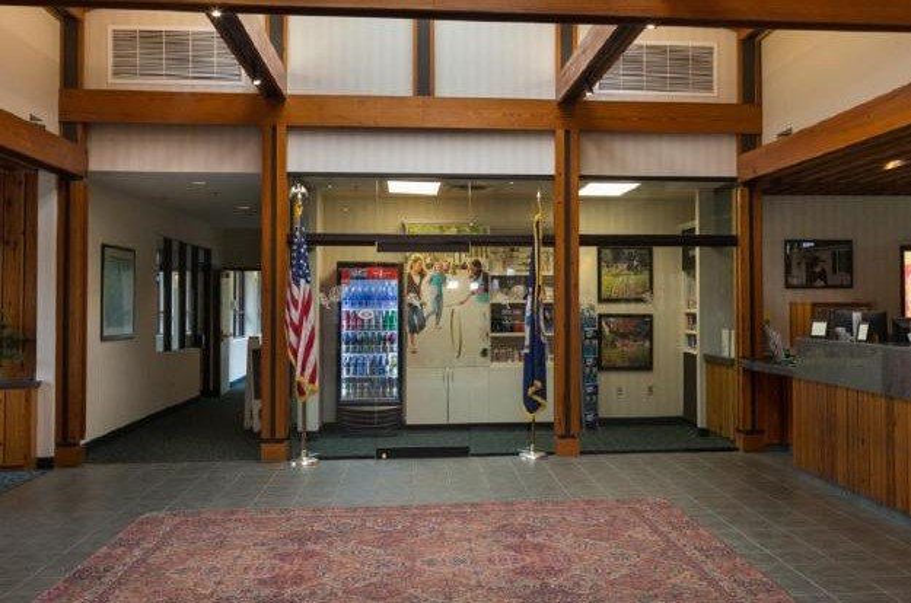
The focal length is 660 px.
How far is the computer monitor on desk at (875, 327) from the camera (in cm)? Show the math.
Edges: (874, 311), (874, 343)
Real span ≈ 28.2 cm
Span in the image = 343 - 311 = 32 px
Distance from the camera = focal length * real span / span in the image = 660 * 28.2 / 32 = 581.6 cm
